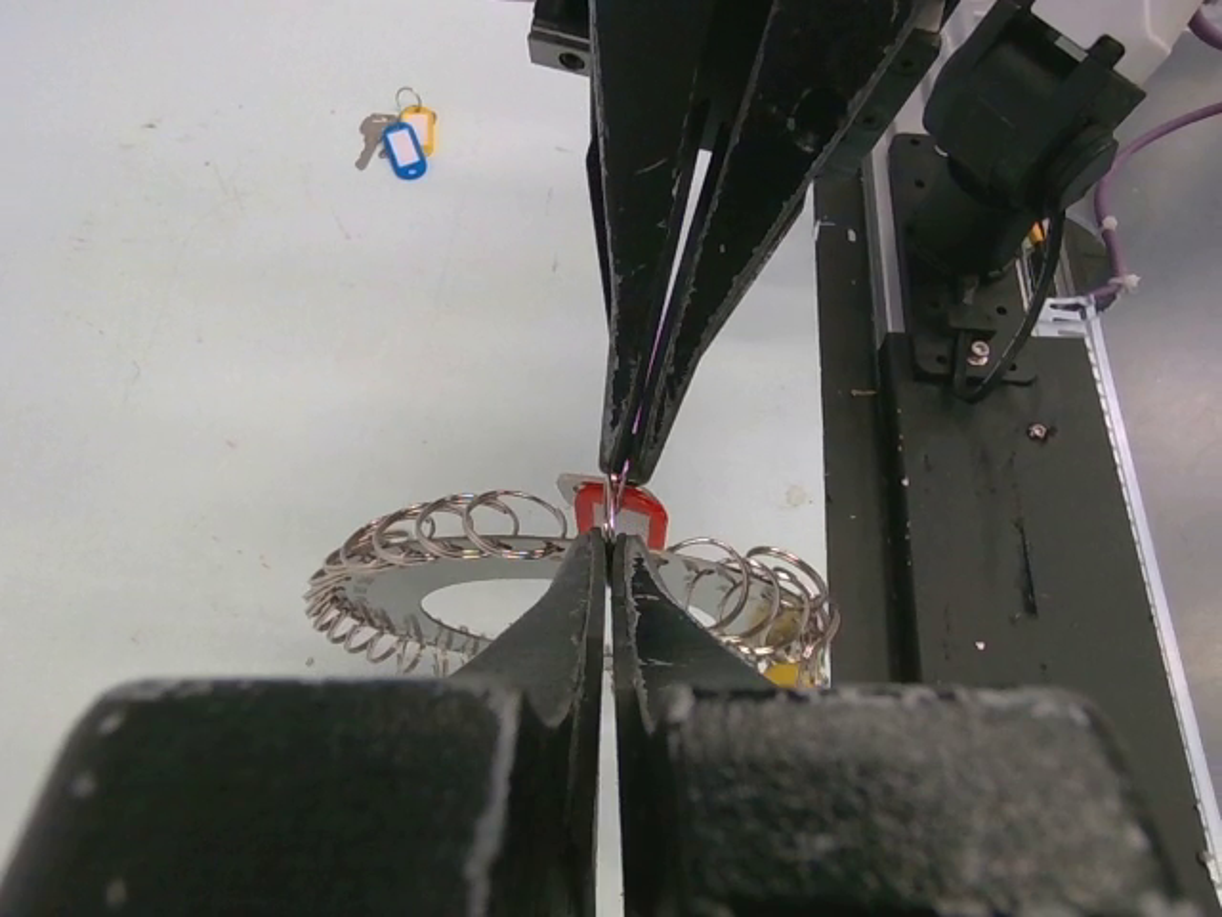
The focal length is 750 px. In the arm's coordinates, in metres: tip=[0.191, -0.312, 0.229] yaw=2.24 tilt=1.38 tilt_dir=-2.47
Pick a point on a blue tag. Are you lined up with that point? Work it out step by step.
Blue tag: pixel (405, 151)
Where the gripper would land if lowered vertically: (613, 732)
Error right in the picture ≈ -0.142 m
Error up in the picture ≈ 0.374 m
Picture right, in the arm's axes = (cos(yaw), sin(yaw)) = (cos(2.24), sin(2.24)) = (-0.620, 0.784)
Picture up, in the arm's axes = (-sin(yaw), cos(yaw)) = (-0.784, -0.620)
Move = error right · picture right + error up · picture up = -0.142 · (-0.620, 0.784) + 0.374 · (-0.784, -0.620) = (-0.205, -0.343) m
Goal = tip + move = (0.191, -0.312) + (-0.205, -0.343) = (-0.014, -0.655) m
Distance to move = √((-0.205)² + (-0.343)²) = 0.400 m
Lined up (within 0.02 m)? 0.400 ≥ 0.02, so no
